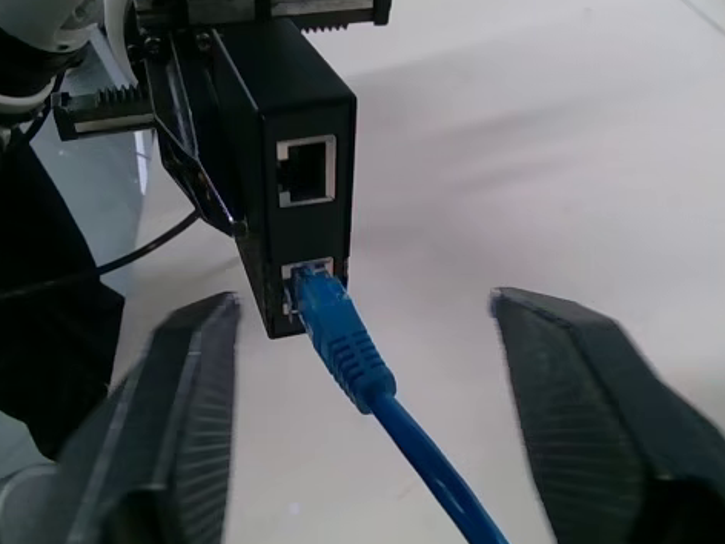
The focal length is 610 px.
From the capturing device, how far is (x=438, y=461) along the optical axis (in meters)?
0.093

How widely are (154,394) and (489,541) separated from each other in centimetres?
5.1

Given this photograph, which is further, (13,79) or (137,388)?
(13,79)

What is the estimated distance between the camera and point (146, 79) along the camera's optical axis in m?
0.163

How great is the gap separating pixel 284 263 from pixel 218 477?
66 mm

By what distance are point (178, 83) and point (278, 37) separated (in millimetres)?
30

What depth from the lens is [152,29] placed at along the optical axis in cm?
15.1

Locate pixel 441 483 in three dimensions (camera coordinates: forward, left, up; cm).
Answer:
(9.0, -1.2, -3.1)

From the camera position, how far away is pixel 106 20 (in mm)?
170

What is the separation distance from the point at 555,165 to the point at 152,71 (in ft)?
0.792

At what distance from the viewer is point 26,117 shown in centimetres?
28.0

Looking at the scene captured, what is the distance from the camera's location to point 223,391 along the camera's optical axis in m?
0.082

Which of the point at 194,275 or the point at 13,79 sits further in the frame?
the point at 194,275

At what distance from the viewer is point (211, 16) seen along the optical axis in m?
0.152

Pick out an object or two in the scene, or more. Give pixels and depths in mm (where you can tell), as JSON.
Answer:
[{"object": "box", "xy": [289, 166], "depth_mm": 121}, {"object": "blue Ethernet cable", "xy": [374, 380]}]

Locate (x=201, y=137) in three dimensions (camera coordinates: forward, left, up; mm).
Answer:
(138, 37, 31)

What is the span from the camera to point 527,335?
0.091 meters

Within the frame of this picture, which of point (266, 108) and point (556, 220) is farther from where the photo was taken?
point (556, 220)
